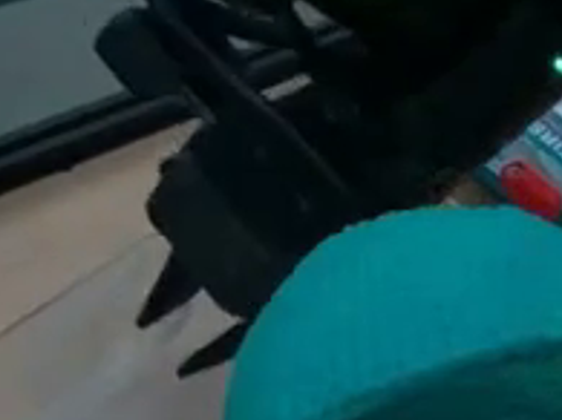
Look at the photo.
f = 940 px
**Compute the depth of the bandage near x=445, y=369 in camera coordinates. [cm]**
about 8 cm

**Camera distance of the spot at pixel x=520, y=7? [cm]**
about 26 cm

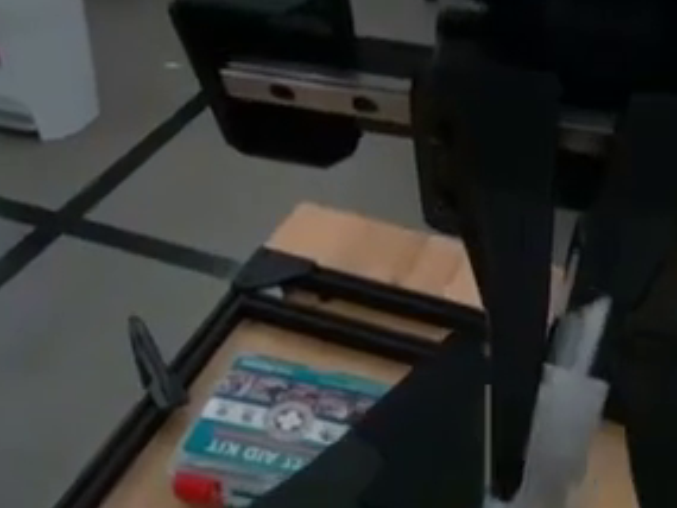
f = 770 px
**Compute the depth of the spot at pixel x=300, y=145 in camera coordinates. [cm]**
about 21 cm

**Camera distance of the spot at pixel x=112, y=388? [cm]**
about 172 cm

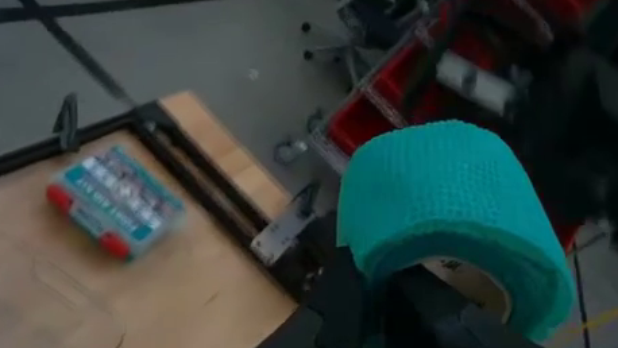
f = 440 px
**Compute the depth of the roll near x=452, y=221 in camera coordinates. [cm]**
about 8 cm

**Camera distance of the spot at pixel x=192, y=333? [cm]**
about 59 cm

